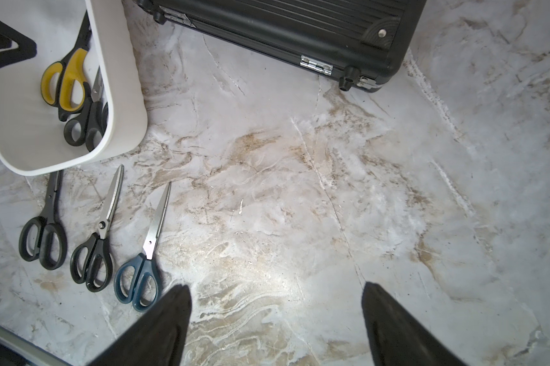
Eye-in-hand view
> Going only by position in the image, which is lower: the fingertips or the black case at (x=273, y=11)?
the fingertips
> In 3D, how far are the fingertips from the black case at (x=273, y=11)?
20.7 centimeters
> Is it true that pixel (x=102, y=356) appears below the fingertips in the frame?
yes
